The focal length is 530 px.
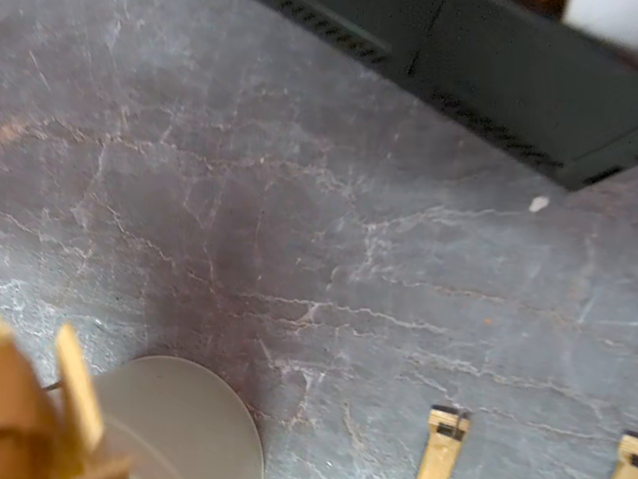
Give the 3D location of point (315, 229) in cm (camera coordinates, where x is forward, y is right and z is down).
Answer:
(27.9, -0.4, -0.4)

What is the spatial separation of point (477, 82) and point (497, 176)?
5.2 centimetres

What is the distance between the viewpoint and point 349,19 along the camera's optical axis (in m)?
0.259

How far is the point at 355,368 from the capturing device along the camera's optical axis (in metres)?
0.272

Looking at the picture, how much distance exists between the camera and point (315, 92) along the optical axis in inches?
11.26

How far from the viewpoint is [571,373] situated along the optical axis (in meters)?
0.276

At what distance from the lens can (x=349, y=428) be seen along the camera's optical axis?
268 mm

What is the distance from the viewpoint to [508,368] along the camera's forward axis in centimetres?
27.5

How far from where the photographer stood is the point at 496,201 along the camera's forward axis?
11.15 inches

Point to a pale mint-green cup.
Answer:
(183, 435)

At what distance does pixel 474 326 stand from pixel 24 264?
0.234 m

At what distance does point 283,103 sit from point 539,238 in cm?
13.0

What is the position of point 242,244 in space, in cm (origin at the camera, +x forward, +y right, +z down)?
(27.6, -4.0, 0.2)

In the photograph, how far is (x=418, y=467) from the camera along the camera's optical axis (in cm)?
26.8

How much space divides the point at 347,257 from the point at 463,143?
0.070 m
